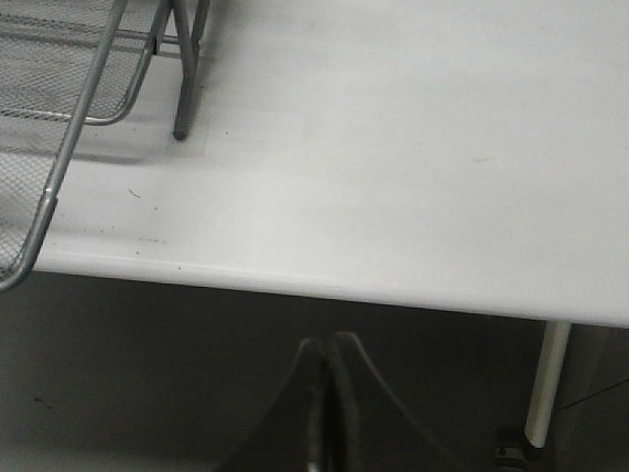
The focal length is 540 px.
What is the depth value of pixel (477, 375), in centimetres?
108.1 centimeters.
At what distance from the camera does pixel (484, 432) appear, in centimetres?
103.5 centimeters.
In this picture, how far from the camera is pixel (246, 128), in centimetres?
44.4 centimeters.
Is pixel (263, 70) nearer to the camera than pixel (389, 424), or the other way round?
Pixel (389, 424).
